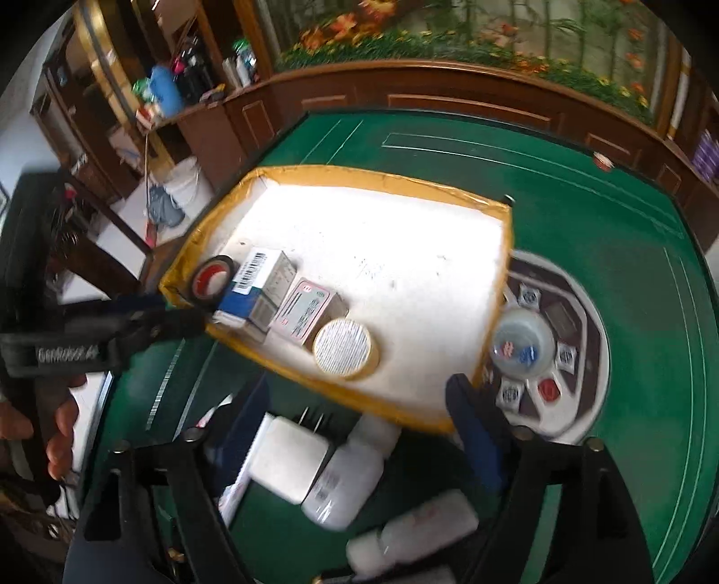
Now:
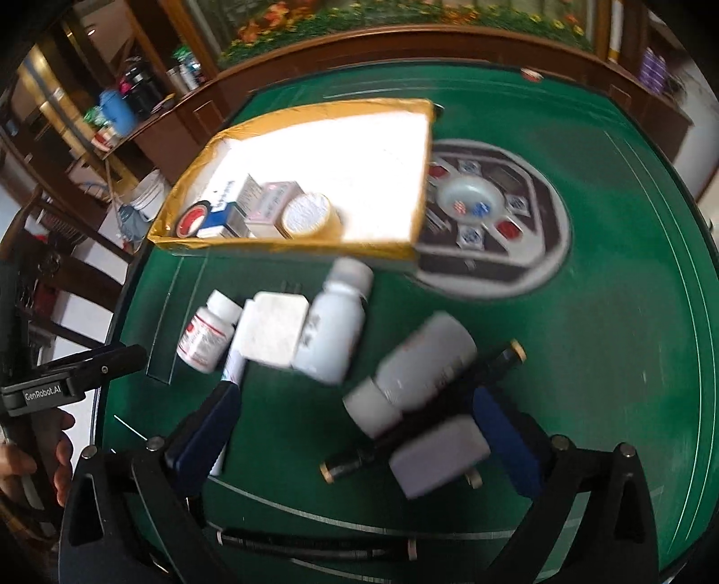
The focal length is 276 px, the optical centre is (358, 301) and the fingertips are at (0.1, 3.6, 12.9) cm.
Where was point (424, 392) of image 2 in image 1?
[420, 554]
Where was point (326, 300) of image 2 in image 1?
[348, 459]
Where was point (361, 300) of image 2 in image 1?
[384, 461]
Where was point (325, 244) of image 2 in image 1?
[359, 395]
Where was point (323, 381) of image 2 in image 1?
[329, 528]
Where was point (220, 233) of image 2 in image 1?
[241, 327]
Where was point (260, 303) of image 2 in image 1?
[278, 432]
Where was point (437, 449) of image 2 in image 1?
out of view
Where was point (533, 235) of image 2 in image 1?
[570, 398]
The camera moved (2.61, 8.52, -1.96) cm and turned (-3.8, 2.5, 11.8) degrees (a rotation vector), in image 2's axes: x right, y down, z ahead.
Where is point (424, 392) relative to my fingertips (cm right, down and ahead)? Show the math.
Same point in image 1: (420, 554)
Lens distortion: too large to triangulate
Estimated depth ≈ 14.0 cm
Right of the camera ≈ 3.6 cm
Down from the camera ≈ 4.9 cm
From the fingertips = (right, down, depth) - fingertips = (3.6, 4.9, 14.0) - (0.1, 3.6, 12.9) = (3.5, 1.3, 1.1) cm
Would the fingertips close on that exact spot? maybe
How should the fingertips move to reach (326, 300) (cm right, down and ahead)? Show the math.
Same point in image 1: (348, 459)
Lens distortion: too large to triangulate
Estimated depth ≈ 17.1 cm
Right of the camera = (x - centre x) * depth / focal length = (326 - 358) * 17.1 / 276 = -2.0 cm
Down from the camera = (y - centre y) * depth / focal length = (300 - 301) * 17.1 / 276 = -0.1 cm
From the fingertips = (right, down, depth) - fingertips = (-2.0, -0.1, 17.1) - (0.1, 3.6, 12.9) = (-2.1, -3.7, 4.2) cm
Would the fingertips close on that exact spot? no
